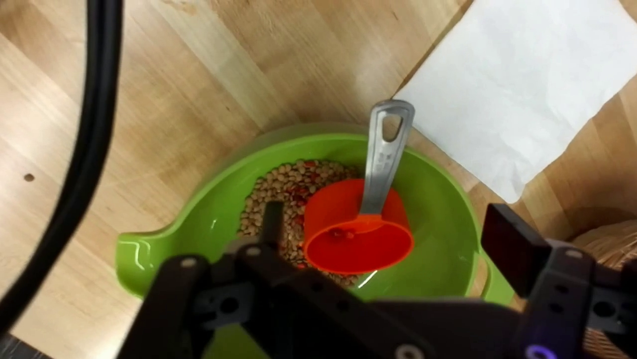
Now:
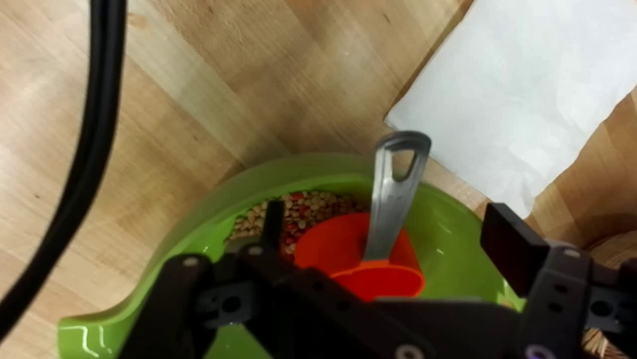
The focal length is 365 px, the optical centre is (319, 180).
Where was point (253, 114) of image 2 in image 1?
[277, 91]
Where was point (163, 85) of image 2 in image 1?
[205, 62]
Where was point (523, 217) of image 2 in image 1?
[513, 201]
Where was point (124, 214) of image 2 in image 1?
[165, 169]
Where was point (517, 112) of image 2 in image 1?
[509, 104]
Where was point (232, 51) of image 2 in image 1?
[263, 36]
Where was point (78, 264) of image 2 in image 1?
[124, 209]
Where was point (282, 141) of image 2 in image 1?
[299, 116]
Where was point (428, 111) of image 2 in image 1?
[427, 98]
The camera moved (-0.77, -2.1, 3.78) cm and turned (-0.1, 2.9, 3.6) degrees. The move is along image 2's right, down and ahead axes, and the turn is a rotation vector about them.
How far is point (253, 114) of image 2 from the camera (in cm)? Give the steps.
Match in image 1: (277, 91)
Lens distortion: small
Corrected for the turn = (277, 91) rotated by (0.1, -2.9, -3.6) degrees = (253, 93)
Disparity in y = 93 − 114 = -21 px
Pixels from centre = 93 − 180 = -87 px
Depth = (focal length × move down − pixels from centre × move ahead) ÷ disparity = (365 × (-2.1) − (-87) × 3.78) ÷ (-21) = (-766.5 − (-328.86)) ÷ (-21) = -437.64 ÷ (-21) = 20.8 cm
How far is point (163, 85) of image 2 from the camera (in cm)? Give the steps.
Match in image 1: (205, 62)
Lens distortion: small
Corrected for the turn = (205, 62) rotated by (0.1, -2.9, -3.6) degrees = (177, 67)
Disparity in y = 67 − 85 = -18 px
Pixels from centre = 67 − 180 = -113 px
Depth = (focal length × move down − pixels from centre × move ahead) ÷ disparity = (365 × (-2.1) − (-113) × 3.78) ÷ (-18) = (-766.5 − (-427.14)) ÷ (-18) = -339.36 ÷ (-18) = 18.9 cm
